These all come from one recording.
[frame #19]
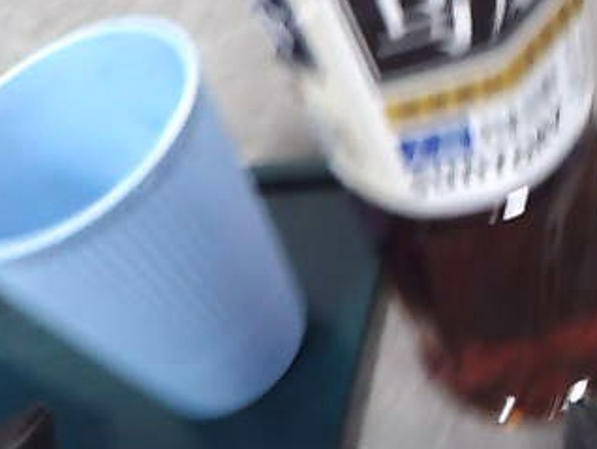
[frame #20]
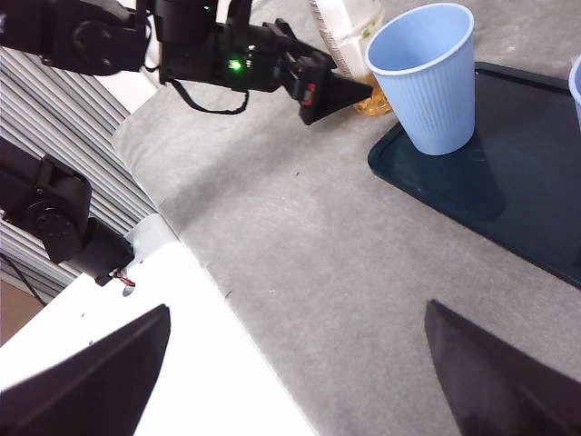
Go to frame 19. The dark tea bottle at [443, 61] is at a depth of 14.8cm.
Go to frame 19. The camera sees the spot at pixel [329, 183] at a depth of 33.0cm.
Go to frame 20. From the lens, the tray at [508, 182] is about 33.1cm away.
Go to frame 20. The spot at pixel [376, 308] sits 32.6cm from the camera.
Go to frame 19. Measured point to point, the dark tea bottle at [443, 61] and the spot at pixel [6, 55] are 40.3cm apart.
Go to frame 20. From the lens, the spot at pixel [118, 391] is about 9.3cm away.
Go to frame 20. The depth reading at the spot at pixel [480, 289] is 29.7cm.
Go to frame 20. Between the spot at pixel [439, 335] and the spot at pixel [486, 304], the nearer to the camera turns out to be the spot at pixel [439, 335].
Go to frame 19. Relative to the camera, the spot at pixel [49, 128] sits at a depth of 26.4cm.
